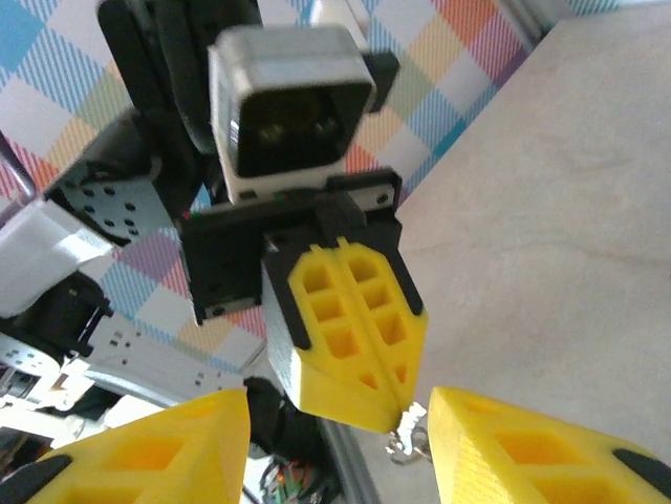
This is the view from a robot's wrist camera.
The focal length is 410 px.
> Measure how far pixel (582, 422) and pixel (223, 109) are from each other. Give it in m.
0.387 m
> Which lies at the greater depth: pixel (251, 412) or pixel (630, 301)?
pixel (251, 412)
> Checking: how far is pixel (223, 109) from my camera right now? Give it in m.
0.123 m
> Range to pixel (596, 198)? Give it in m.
0.462 m
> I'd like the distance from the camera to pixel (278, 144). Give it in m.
0.134 m
